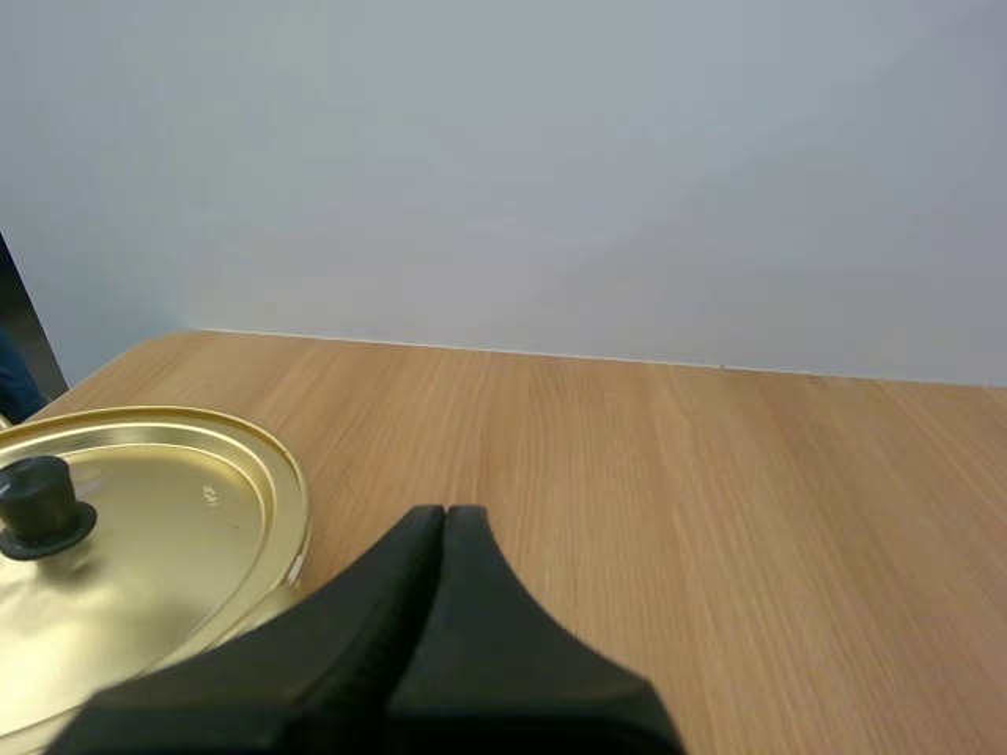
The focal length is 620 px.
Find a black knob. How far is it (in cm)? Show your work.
Pixel: (38, 507)
Opposite edges: (48, 455), (48, 556)
Size in pixels = 556 - 455 = 101 px
Real size ≈ 3.5 cm
Depth = focal length × real size / size in pixels = 620 × 3.5 / 101 = 21.5 cm
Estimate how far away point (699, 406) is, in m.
0.445
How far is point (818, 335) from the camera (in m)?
0.480
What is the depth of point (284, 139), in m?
0.442
